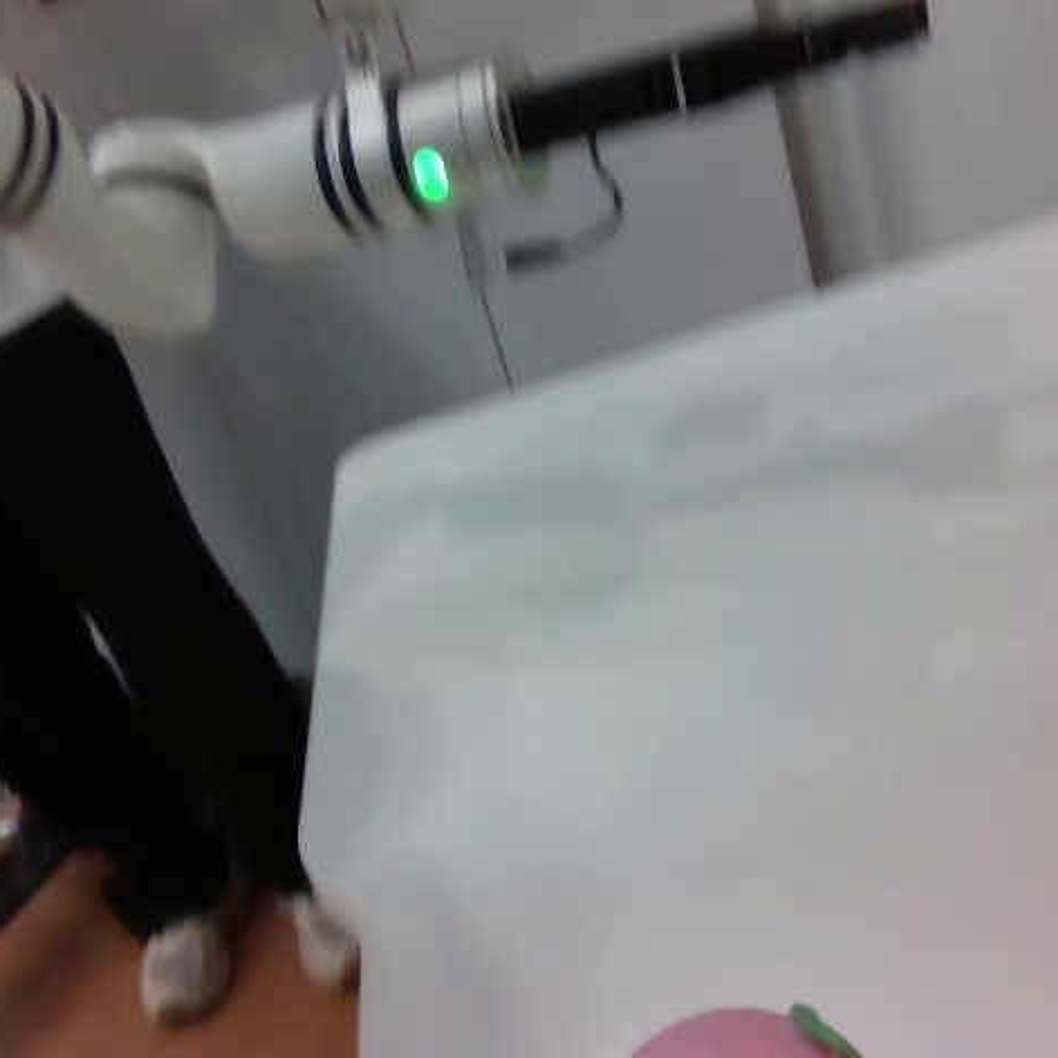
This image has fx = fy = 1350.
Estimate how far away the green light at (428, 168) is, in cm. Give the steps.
Real size ≈ 2.3 cm
Endpoints: (423, 148), (437, 202)
Size in the image = √((437 − 423)² + (202 − 148)²) = 56 px
Depth = focal length × real size ÷ size in the image = 1350 × 2.3 ÷ 56 = 55.4 cm
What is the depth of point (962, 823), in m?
0.409
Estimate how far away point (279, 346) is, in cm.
156.2
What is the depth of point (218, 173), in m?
0.594
